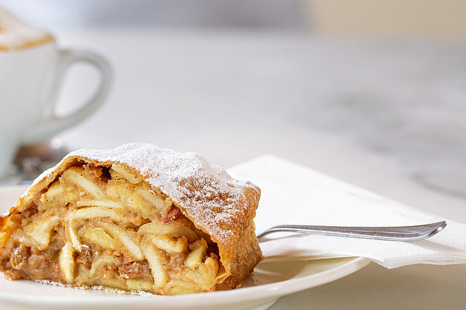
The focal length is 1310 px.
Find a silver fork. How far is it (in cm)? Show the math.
Position in the image: (366, 231)
Endpoints: (261, 232), (444, 227)
Apparent size = sqrt((444 - 261)**2 + (232 - 227)**2) = 183 px
Real size ~ 7.6 cm
Depth = focal length * real size / apparent size = 1310 * 7.6 / 183 = 54.4 cm
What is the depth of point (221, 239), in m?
0.519
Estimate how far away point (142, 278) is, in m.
0.538
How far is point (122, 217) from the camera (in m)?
0.544
